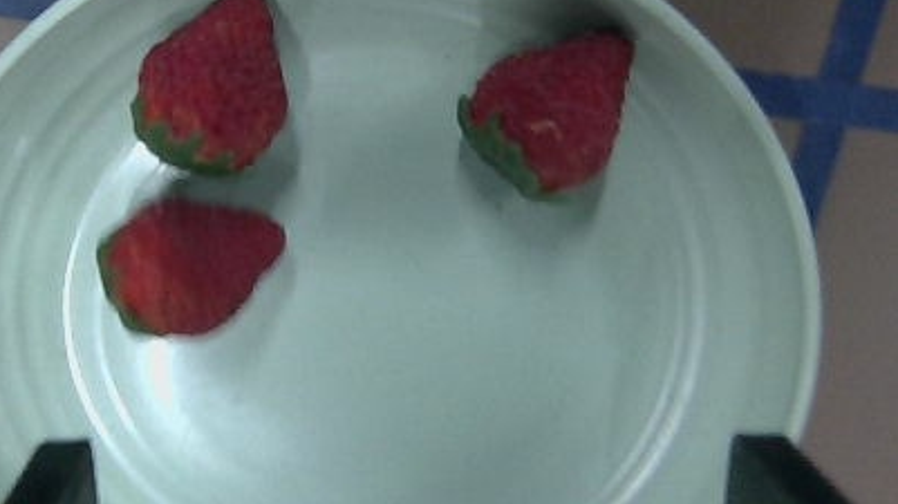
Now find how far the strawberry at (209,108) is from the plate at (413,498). 0.110 m
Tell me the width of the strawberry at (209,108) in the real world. 0.031 m
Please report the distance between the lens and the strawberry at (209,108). 0.197 m
